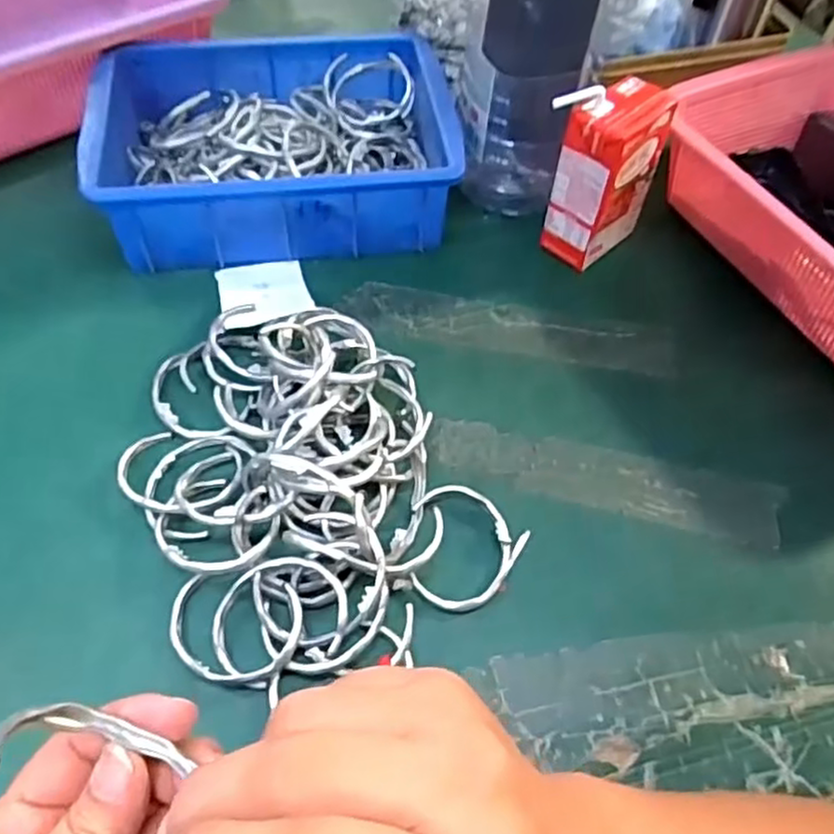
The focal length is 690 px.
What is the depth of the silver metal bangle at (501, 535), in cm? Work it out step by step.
Opposite edges: (489, 499), (426, 600)
True size ≈ 6.4 cm
Size in pixels = √((489 - 426)² + (600 - 499)²) = 119 px
Depth = focal length × true size / size in pixels = 690 × 6.4 / 119 = 37.1 cm
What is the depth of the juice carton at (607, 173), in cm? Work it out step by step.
Opposite edges: (633, 76), (569, 264)
True size ≈ 13.6 cm
Size in pixels = √((633 - 569)² + (264 - 76)²) = 199 px
Depth = focal length × true size / size in pixels = 690 × 13.6 / 199 = 47.2 cm
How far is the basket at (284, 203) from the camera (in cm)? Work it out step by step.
Opposite edges: (75, 163), (463, 135)
True size ≈ 28.4 cm
Size in pixels = √((463 - 75)² + (163 - 135)²) = 389 px
Depth = focal length × true size / size in pixels = 690 × 28.4 / 389 = 50.4 cm
